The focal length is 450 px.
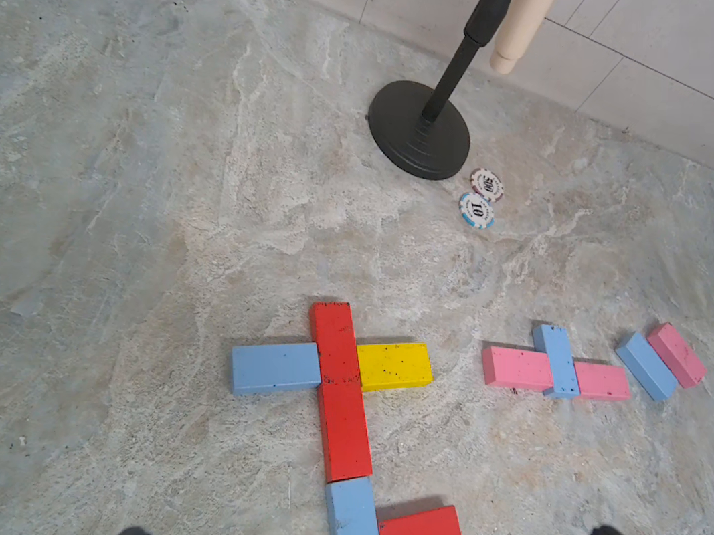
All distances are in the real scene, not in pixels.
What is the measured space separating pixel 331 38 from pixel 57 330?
1.268 feet

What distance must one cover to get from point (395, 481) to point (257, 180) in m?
0.253

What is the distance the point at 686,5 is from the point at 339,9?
0.408 m

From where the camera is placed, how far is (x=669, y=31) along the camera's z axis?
54.9 cm

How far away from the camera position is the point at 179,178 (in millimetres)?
368

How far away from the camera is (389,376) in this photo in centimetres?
33.4

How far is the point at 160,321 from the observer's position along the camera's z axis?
31.3cm

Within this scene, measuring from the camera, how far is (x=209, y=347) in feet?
1.033

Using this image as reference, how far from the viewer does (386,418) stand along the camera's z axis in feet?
1.093

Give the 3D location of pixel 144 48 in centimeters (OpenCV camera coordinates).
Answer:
(-19.0, -18.4, 41.8)

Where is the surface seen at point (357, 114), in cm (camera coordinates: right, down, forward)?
(0.0, -14.6, 46.7)

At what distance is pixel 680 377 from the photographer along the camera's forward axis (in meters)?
0.448

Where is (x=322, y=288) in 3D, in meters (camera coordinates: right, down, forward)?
(-0.028, 0.017, 0.365)

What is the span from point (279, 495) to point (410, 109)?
0.363m

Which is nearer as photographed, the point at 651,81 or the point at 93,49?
the point at 93,49

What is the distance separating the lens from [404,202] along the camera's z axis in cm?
43.5

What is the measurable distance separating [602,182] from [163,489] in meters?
0.563

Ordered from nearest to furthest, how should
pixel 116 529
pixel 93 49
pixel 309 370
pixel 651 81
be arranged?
pixel 116 529 → pixel 309 370 → pixel 93 49 → pixel 651 81

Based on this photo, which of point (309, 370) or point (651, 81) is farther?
point (651, 81)

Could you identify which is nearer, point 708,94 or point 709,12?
point 709,12

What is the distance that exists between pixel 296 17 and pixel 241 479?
44.1 centimetres

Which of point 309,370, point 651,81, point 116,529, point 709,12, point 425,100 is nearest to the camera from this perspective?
point 116,529

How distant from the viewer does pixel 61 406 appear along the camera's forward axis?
272 millimetres
